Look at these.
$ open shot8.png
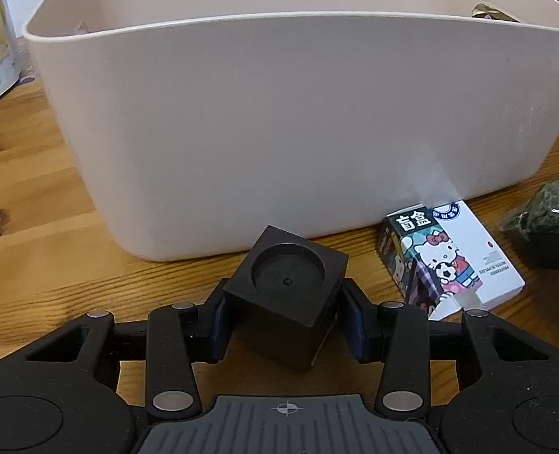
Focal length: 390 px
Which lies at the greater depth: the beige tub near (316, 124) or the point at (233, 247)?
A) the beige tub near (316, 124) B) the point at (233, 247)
B)
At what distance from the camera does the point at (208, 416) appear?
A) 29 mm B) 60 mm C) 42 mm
B)
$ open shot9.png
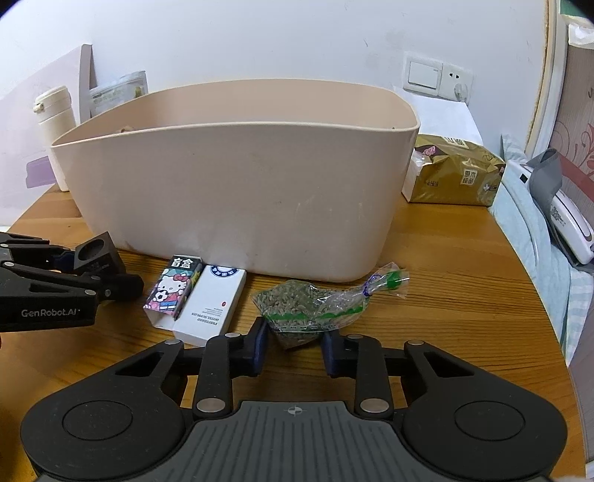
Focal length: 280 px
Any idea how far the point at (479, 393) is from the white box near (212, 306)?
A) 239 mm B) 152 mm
B)
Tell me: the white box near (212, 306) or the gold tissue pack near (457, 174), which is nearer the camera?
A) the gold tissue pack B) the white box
B)
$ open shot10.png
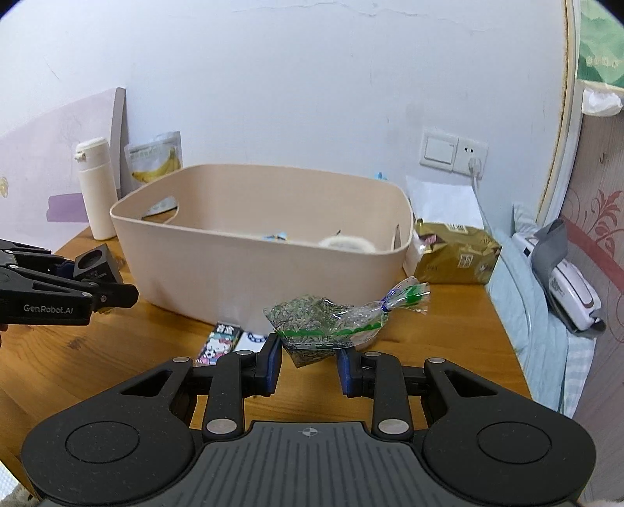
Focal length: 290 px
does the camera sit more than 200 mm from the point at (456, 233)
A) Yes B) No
A)
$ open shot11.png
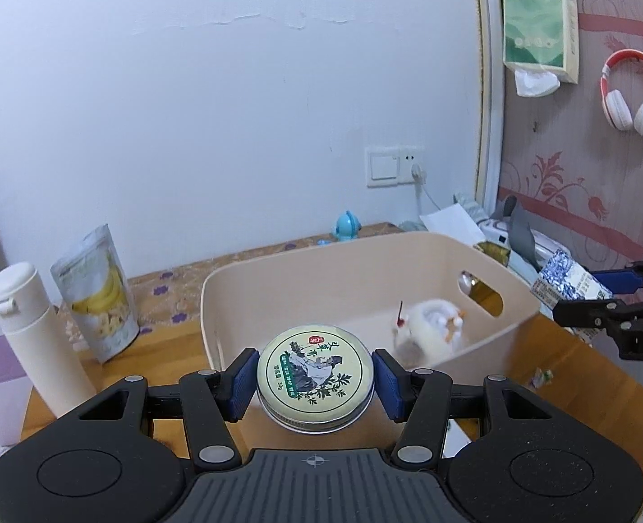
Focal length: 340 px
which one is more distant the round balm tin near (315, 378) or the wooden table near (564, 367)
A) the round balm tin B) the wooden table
B)
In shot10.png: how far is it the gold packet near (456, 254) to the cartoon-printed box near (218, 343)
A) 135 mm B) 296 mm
B)
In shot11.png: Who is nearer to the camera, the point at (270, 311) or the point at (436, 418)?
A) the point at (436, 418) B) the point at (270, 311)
A)
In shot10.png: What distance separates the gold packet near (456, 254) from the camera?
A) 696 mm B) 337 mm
B)
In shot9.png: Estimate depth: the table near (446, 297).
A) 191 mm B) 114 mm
A)
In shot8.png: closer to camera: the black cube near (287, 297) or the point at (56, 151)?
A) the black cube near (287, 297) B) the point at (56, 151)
A)
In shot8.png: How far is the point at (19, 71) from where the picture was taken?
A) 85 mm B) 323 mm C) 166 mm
B)
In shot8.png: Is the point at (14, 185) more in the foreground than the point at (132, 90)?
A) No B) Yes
A)
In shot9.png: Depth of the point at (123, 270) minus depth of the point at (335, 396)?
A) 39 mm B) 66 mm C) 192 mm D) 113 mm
A)
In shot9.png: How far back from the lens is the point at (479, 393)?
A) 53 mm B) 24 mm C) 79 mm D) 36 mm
A)
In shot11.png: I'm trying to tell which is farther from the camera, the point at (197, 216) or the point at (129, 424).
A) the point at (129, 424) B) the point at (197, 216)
B)
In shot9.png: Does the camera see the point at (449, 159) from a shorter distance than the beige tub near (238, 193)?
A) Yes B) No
B)
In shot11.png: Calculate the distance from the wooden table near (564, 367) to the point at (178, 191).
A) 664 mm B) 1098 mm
A)
